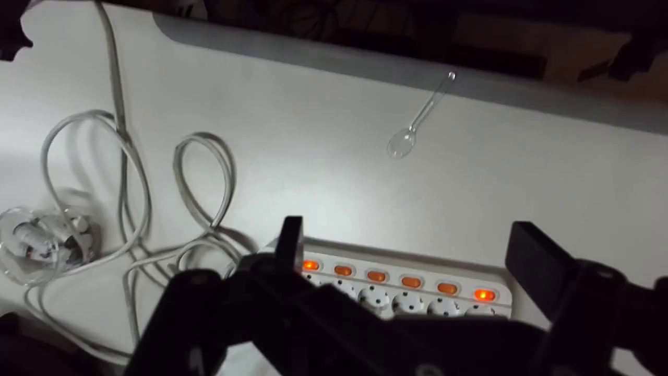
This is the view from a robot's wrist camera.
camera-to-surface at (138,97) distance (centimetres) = 55
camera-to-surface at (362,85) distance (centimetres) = 48
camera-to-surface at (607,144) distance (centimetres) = 43
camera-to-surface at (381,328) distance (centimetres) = 8
